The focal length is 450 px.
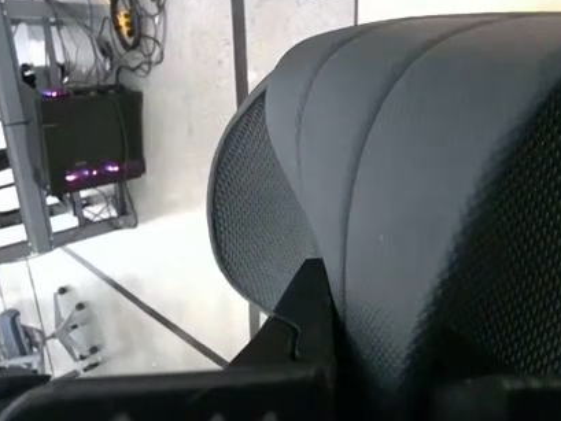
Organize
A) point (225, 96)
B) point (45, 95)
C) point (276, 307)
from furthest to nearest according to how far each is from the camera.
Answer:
point (45, 95) > point (225, 96) > point (276, 307)

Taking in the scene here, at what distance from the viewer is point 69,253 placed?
3.596 meters

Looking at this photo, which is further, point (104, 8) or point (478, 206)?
point (104, 8)

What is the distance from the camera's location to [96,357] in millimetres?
3690

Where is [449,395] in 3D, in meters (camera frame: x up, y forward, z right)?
(-0.020, 0.048, 0.018)

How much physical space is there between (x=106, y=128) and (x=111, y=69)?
0.347 metres

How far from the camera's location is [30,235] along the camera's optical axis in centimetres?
226.1

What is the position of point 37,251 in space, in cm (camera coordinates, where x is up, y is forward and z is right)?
(-20.9, 230.5, -123.4)

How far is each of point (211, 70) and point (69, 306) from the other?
2.942 m

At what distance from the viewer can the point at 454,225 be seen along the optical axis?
0.198 ft

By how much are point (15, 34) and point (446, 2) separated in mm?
2691

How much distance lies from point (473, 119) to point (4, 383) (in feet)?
13.064

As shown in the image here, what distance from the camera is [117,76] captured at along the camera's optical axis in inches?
92.44

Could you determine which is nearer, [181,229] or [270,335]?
[270,335]

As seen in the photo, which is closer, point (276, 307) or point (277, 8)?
point (276, 307)

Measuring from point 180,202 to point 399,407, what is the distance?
2.238m

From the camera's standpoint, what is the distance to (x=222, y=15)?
1.687 metres

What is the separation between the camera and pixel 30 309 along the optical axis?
14.657 feet

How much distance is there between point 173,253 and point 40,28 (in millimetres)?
1363

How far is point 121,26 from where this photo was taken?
7.072 feet

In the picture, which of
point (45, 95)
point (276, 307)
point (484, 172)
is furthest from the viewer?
point (45, 95)

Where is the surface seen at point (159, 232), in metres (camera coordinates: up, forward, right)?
(-0.119, 2.466, -0.659)

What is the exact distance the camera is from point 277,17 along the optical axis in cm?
149.8
